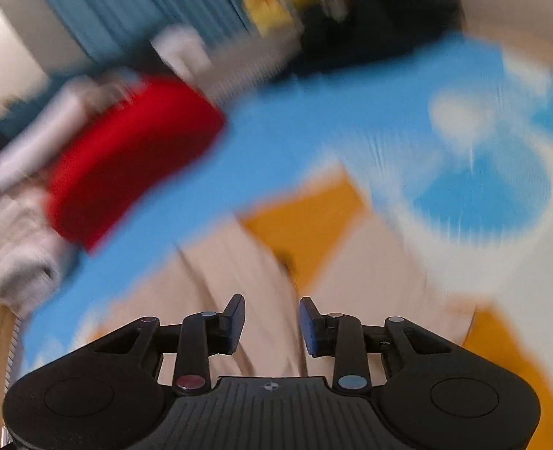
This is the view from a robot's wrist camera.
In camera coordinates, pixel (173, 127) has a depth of 62.7 cm.
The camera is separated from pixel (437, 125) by 40.3 cm.
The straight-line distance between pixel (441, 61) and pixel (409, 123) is 32.1 cm.
